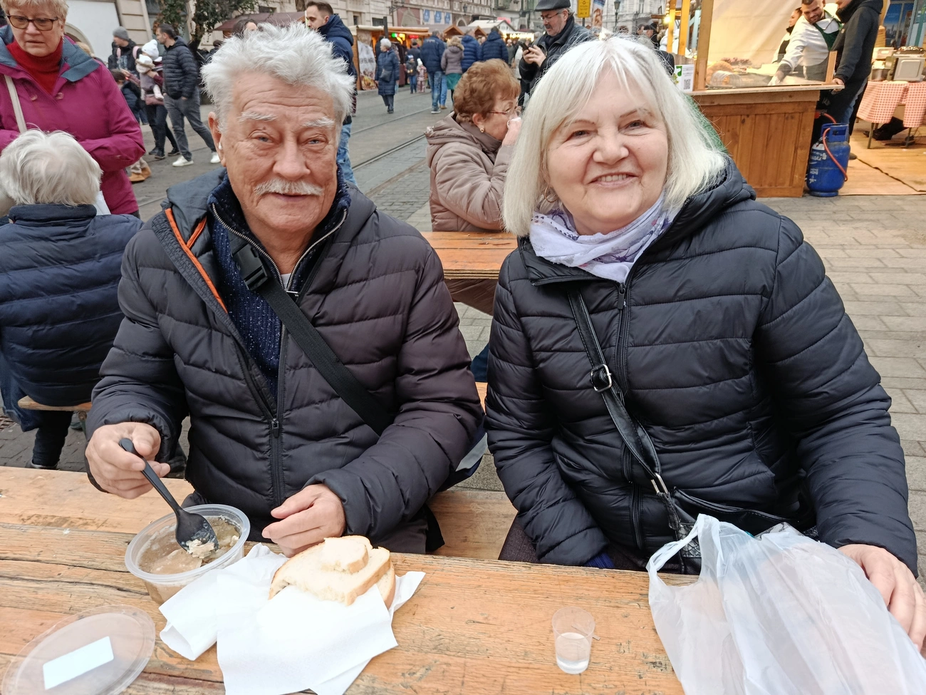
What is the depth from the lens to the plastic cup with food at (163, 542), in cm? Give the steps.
Opposite edges: (134, 575), (244, 514)
Actual span parallel to the image plane ≈ 13.2 cm
Apparent span = √((244 − 134)² + (575 − 514)²) = 126 px
Focal length ≈ 640 px
Depth = focal length × actual span ÷ apparent span = 640 × 13.2 ÷ 126 = 67.0 cm
